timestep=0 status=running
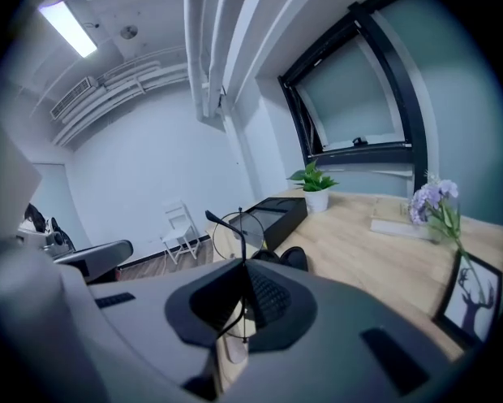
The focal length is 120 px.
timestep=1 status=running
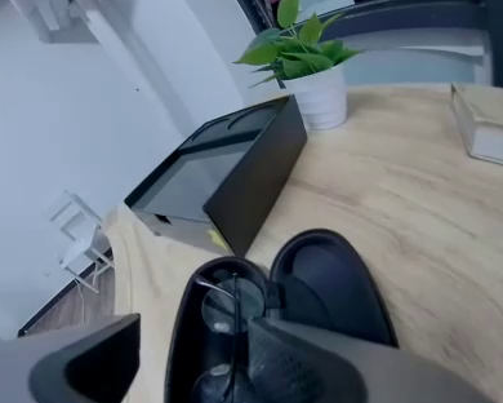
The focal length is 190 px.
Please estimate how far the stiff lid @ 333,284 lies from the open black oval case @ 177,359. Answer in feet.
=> about 0.4 ft
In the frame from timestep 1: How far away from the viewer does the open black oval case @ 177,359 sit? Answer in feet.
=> about 0.3 ft
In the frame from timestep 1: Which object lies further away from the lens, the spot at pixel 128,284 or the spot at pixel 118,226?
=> the spot at pixel 118,226
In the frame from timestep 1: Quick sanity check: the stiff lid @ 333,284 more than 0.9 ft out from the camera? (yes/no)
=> no
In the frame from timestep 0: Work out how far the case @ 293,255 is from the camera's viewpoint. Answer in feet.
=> about 0.9 ft
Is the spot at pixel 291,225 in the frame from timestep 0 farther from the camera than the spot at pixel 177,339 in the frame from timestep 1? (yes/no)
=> yes
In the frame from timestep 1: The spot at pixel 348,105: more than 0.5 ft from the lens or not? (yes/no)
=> yes
